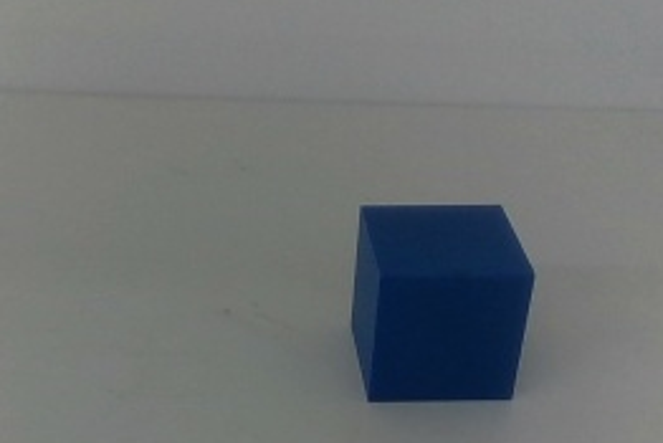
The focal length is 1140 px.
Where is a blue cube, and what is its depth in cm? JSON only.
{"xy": [444, 305], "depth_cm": 37.7}
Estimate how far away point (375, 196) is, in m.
0.532
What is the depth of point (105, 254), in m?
0.482
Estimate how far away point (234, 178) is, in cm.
54.5
